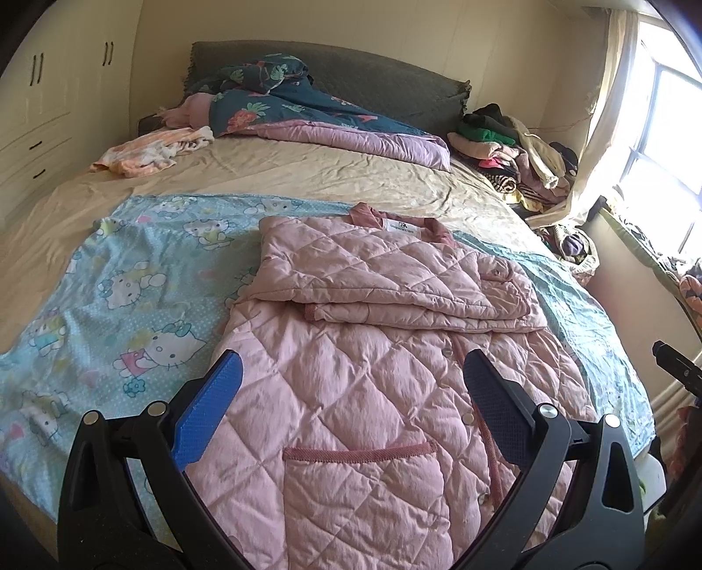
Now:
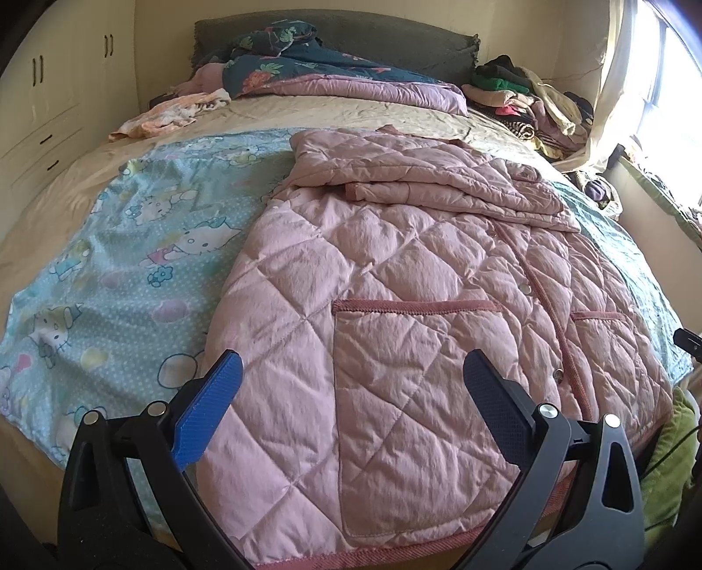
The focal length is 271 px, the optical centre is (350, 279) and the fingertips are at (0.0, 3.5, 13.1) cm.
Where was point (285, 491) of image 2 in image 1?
out of view
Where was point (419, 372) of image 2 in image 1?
[350, 511]
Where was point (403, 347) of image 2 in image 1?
[338, 494]
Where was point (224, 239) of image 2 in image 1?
[189, 351]
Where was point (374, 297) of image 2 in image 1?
[319, 446]
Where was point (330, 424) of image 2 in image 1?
[281, 541]
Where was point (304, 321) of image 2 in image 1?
[259, 466]
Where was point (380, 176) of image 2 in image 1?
[340, 299]
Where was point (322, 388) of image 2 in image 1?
[275, 517]
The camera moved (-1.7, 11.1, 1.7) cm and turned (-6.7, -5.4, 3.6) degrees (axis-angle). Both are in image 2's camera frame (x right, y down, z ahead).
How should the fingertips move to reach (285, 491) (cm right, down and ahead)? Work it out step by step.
Match in image 1: out of view, so can't triangulate
Depth by eye: about 11.0 cm
Right of the camera: about -3.5 cm
Down from the camera: about 11.6 cm
Offset = (right, down, depth) - fingertips = (-3.5, 11.6, 11.0) - (0.0, 3.5, 13.1) = (-3.5, 8.1, -2.1) cm
Between the fingers? no
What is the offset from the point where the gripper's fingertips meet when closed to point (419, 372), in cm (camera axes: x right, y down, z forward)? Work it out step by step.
Match in image 1: (350, 511)
Lens distortion: too large to triangulate
Depth by eye: about 16.4 cm
Right of the camera: about 4.4 cm
Down from the camera: about 6.1 cm
Offset = (right, down, depth) - fingertips = (4.4, 6.1, 16.4) - (0.0, 3.5, 13.1) = (4.4, 2.6, 3.3) cm
Between the fingers? no
